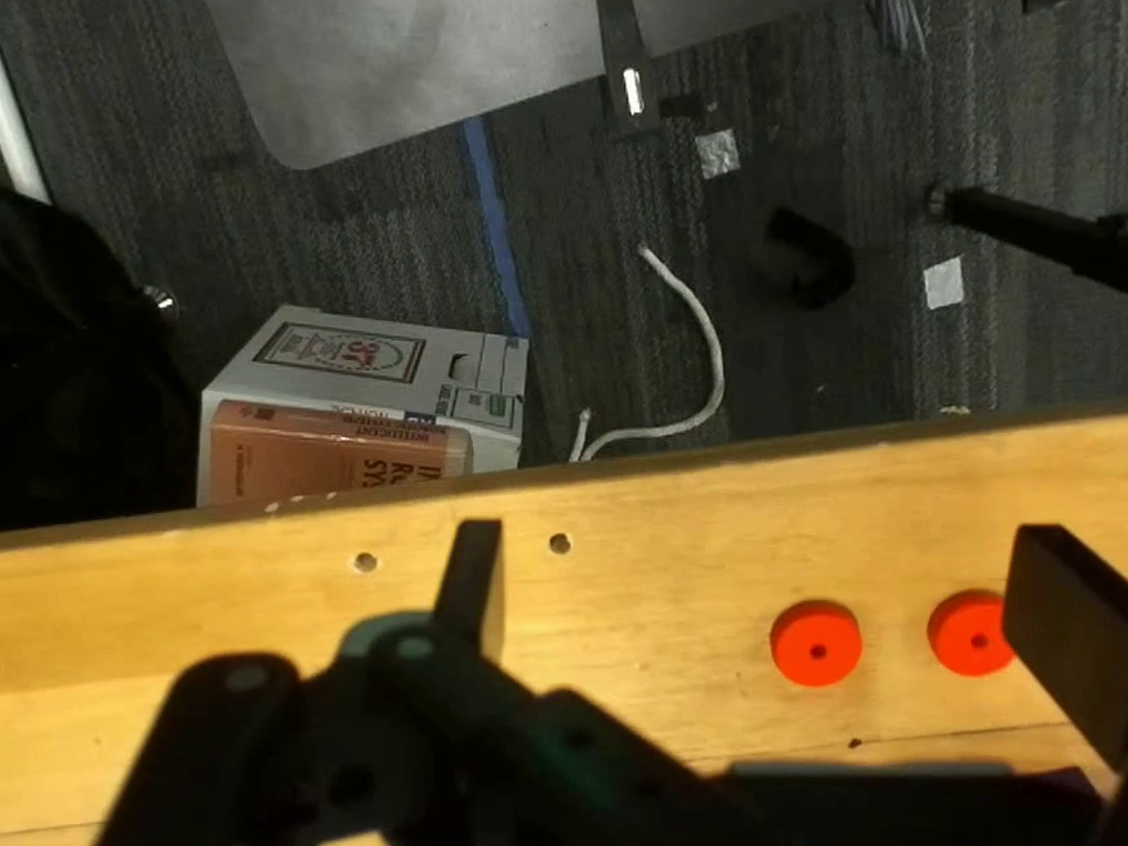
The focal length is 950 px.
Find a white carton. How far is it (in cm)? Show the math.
Position in the image: (324, 363)
Edges: (201, 410), (525, 373)
Size in the image = sqrt((525 - 201)^2 + (410 - 373)^2) = 326 px
True size ≈ 38.9 cm
Depth = focal length * true size / size in the image = 950 * 38.9 / 326 = 113.4 cm
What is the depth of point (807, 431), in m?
1.371
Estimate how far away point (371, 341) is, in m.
1.202
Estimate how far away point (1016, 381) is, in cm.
134.5
